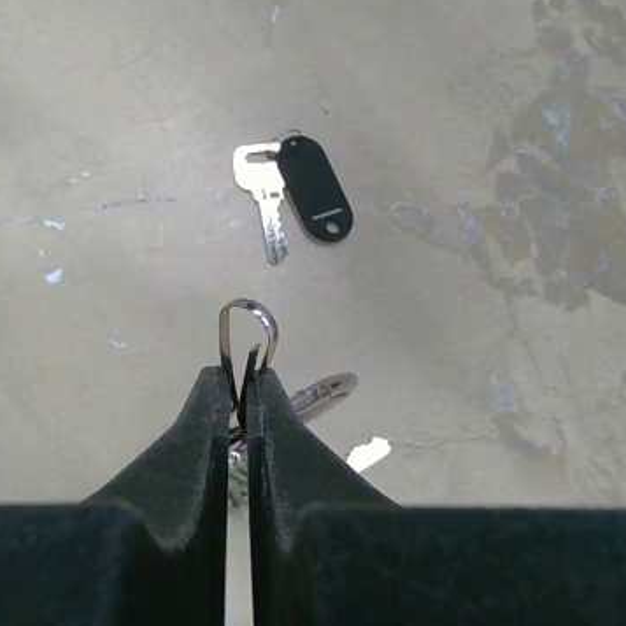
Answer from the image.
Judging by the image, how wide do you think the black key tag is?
0.9 in
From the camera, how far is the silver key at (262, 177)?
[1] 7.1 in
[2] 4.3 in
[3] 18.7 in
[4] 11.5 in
4
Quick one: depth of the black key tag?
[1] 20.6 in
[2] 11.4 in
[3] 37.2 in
2
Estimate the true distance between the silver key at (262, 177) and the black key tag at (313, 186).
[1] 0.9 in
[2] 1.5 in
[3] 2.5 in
1
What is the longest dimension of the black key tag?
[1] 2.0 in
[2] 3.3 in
1
